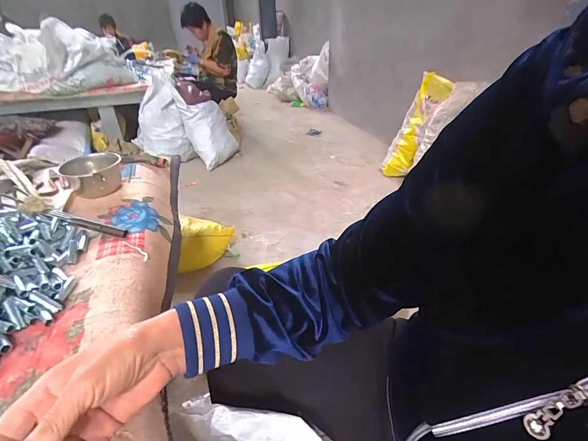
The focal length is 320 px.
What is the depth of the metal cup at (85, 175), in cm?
70.5
